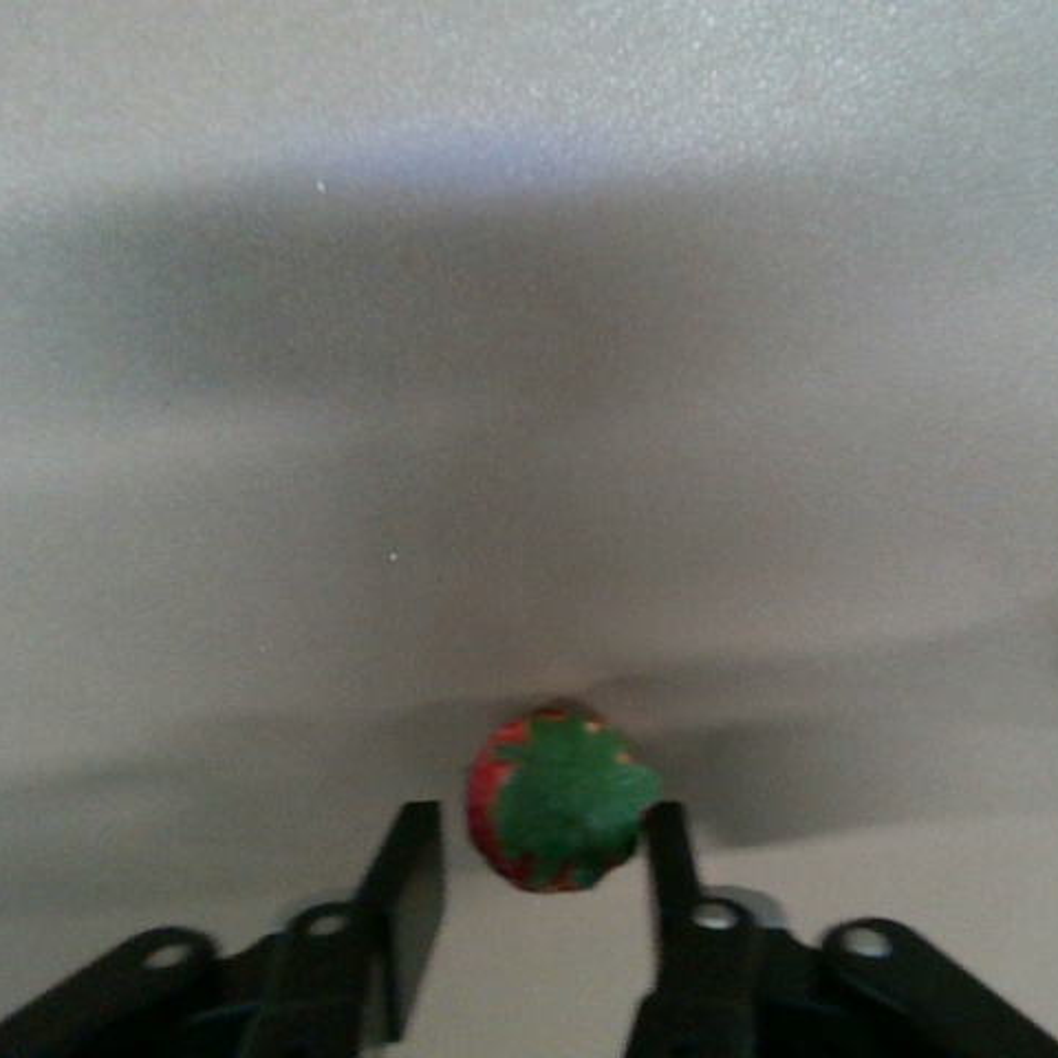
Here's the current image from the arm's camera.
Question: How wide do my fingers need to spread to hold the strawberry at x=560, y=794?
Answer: 3.0 centimetres

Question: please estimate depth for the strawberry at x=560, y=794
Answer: 13.8 centimetres

